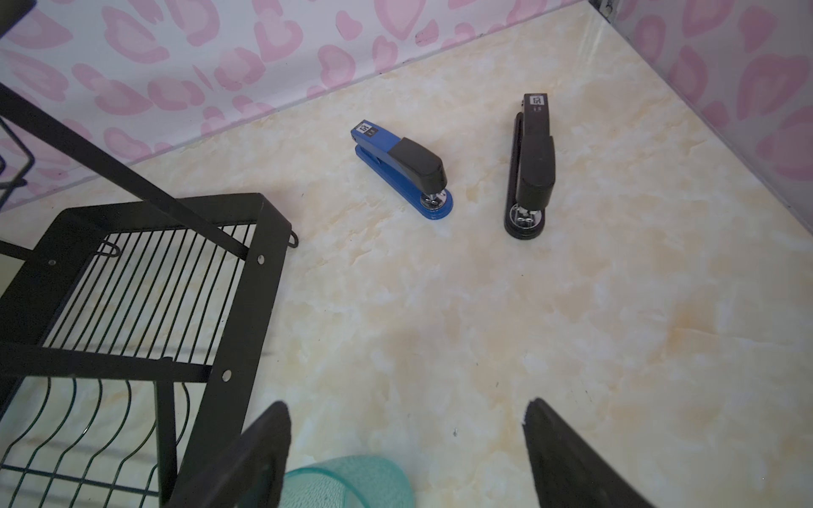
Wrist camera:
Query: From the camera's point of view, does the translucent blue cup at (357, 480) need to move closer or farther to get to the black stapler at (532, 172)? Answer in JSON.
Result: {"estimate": "farther"}
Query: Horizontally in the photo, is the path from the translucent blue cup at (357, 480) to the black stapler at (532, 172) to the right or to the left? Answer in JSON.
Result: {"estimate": "right"}
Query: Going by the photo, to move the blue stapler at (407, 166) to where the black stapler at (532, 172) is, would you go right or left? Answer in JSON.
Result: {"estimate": "right"}
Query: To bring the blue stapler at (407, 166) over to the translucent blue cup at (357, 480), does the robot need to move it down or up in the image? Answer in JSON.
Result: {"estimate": "down"}
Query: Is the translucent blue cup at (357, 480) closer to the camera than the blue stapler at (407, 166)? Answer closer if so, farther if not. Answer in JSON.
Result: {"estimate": "closer"}
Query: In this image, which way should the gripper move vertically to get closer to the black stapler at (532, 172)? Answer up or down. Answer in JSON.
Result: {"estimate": "up"}
